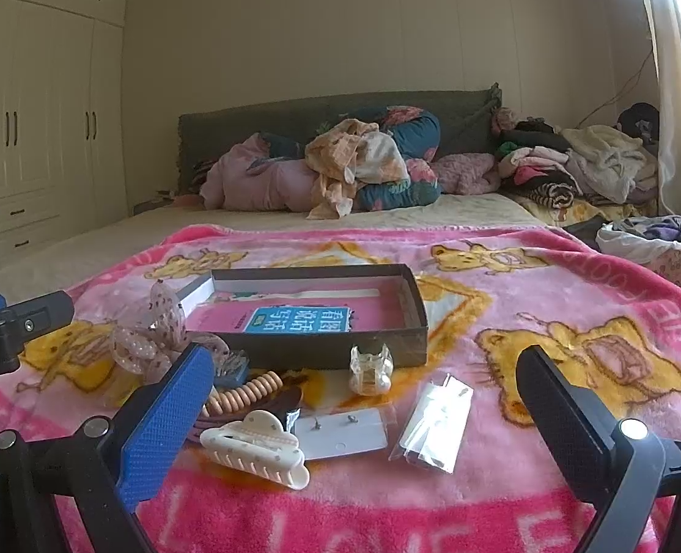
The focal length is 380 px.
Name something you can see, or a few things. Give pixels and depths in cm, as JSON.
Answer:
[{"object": "earring card", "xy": [345, 433], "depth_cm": 25.4}]

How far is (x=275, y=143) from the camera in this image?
212.1cm

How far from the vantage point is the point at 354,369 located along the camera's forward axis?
301 millimetres

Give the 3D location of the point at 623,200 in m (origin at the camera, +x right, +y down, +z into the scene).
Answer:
(1.310, -0.328, 1.351)

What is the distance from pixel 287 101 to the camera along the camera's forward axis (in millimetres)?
2295

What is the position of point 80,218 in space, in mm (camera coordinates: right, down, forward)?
(-1978, -387, 2319)

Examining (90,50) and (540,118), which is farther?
(90,50)

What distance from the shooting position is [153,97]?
2518 mm

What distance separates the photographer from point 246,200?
1.622 metres

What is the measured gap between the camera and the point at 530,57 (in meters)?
1.948

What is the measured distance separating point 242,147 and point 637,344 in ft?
7.223

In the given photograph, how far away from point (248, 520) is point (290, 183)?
139.5 cm

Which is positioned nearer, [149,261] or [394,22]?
[149,261]

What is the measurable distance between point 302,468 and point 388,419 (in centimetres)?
8.4

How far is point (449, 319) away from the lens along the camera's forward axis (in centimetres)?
42.9

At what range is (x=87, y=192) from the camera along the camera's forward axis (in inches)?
93.08

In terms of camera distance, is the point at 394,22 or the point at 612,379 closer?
the point at 612,379

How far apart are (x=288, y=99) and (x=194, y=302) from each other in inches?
88.14
